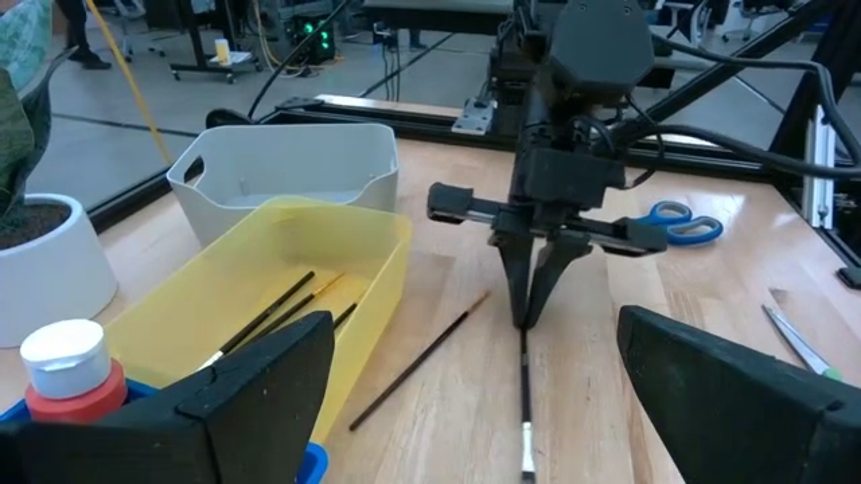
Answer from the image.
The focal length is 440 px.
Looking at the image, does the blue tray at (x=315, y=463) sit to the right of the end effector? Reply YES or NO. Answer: NO
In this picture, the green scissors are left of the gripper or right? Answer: right
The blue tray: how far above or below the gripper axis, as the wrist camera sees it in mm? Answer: down 93 mm
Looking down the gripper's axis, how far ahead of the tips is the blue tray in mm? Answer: about 44 mm
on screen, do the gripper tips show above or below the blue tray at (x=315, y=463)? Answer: above
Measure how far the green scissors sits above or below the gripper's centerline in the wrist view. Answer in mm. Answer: down 128 mm
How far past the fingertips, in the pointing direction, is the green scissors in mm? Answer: about 172 mm
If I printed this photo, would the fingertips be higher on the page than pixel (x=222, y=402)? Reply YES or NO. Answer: YES
